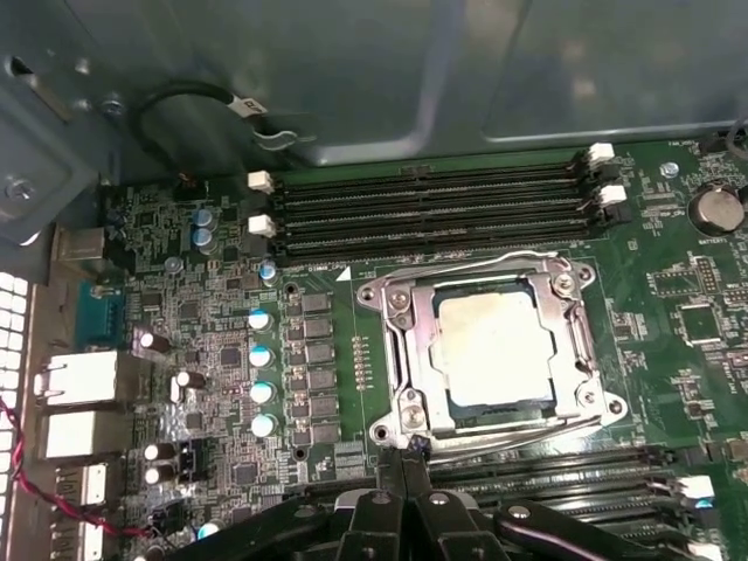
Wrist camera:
- Edge to edge, how wide is the square pale silvery cpu chip in meters? Reply in plain English.
- Measured across, the square pale silvery cpu chip comes to 0.05 m.
- Let me know the depth of the green motherboard at pixel <317, 352>. I need it in meters. Reply in plain English.
- The estimated depth of the green motherboard at pixel <317, 352> from the camera is 0.19 m.
- Please report the distance between the lens and the square pale silvery cpu chip. I need it in meters. Reply in plain English.
- From where the picture was taken, the square pale silvery cpu chip is about 0.18 m away.
- Let me know the depth of the flat motherboard at pixel <666, 293>. I need it in meters. Reply in plain English.
- The distance between the lens and the flat motherboard at pixel <666, 293> is 0.20 m.
